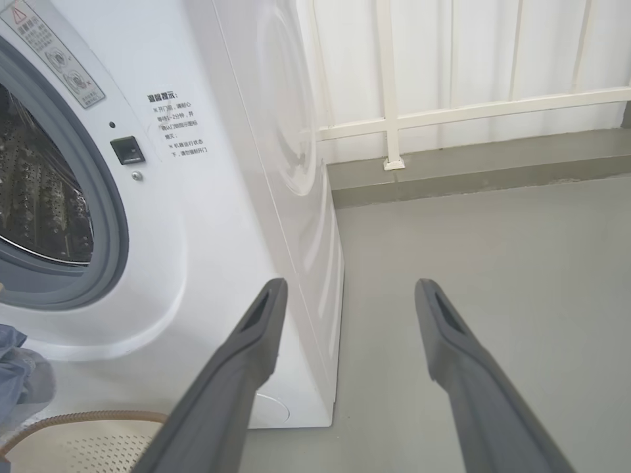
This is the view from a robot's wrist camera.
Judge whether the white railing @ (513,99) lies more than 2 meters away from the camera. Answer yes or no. no
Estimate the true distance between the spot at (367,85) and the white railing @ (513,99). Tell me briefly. Roughly 0.436 meters.
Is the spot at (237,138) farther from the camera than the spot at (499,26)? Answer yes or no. no
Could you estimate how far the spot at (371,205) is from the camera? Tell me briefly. 1.012 meters from the camera.
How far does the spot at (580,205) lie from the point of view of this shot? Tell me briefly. Roughly 0.788 meters from the viewpoint.
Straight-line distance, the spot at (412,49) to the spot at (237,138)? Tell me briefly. Looks like 0.860 meters.
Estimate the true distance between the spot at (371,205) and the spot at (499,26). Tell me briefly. ~0.606 meters
